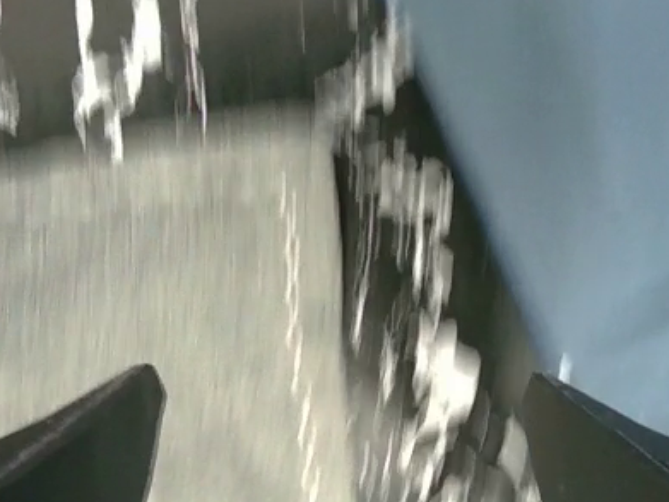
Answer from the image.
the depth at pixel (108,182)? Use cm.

Roughly 29.5 centimeters.

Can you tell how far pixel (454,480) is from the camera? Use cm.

Roughly 29.8 centimeters from the viewpoint.

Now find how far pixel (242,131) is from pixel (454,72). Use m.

Just about 0.093 meters.

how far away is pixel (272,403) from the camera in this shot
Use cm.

It's roughly 30.1 centimeters from the lens.

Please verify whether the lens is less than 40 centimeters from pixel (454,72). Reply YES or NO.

YES

